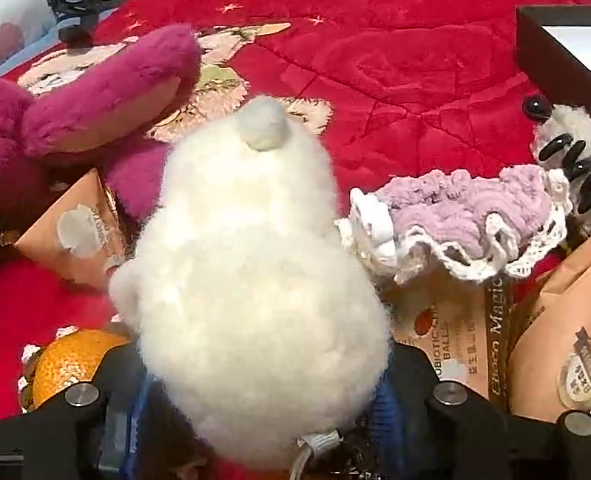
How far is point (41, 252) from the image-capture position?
153 mm

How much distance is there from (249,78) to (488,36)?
7.54 inches

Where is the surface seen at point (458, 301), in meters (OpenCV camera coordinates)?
(0.041, 0.016, 0.110)

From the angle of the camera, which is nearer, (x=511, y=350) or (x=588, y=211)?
(x=511, y=350)

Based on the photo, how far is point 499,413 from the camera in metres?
0.074

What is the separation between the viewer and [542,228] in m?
0.091

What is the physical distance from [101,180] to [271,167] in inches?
4.16

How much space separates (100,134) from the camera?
0.171 meters

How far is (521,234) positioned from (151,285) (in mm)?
78

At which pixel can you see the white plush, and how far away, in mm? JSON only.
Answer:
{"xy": [253, 279], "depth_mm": 80}

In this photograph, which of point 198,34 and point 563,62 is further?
point 198,34

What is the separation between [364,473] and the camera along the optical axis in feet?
0.272

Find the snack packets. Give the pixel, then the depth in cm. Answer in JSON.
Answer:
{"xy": [574, 338], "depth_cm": 9.5}

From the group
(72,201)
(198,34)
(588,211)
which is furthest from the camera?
(198,34)

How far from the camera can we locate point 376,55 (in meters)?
0.310

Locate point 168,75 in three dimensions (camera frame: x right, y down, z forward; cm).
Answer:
(-5.1, -6.6, 17.1)

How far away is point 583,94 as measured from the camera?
0.184 metres

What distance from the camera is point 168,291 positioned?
84mm

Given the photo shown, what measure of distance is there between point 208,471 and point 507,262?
0.306 ft
